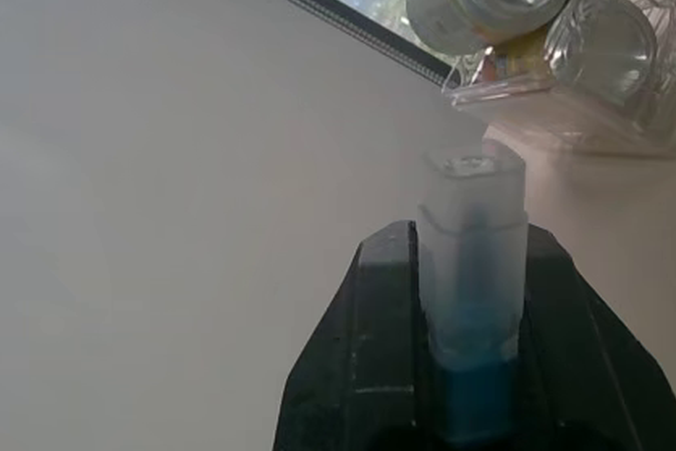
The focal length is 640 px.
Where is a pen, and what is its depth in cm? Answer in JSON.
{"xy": [476, 269], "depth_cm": 6.6}
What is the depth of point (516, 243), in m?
0.067
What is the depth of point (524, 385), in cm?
6.5
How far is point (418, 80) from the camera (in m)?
0.611
